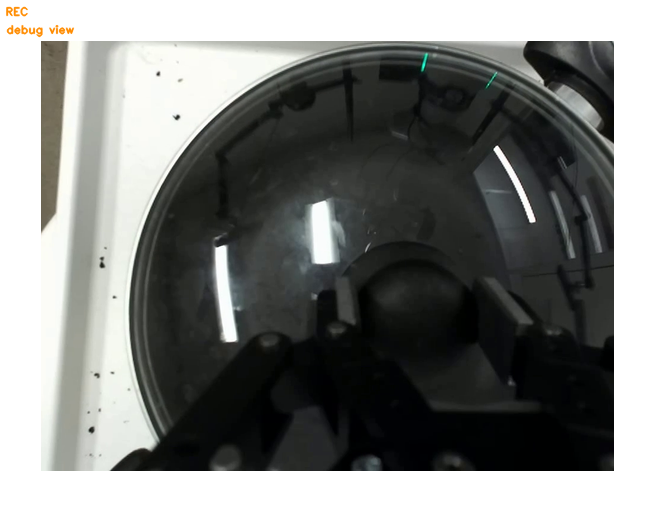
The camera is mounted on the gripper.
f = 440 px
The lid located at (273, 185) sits 22.3 cm from the camera.
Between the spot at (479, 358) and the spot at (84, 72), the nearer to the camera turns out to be the spot at (479, 358).
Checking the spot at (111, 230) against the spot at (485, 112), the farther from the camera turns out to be the spot at (111, 230).
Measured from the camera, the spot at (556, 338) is 12.2 cm away.
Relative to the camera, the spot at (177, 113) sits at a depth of 31.1 cm.
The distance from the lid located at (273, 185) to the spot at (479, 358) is 12.7 cm.
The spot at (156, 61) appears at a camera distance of 31.1 cm.
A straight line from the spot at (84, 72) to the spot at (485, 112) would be 25.8 cm long.
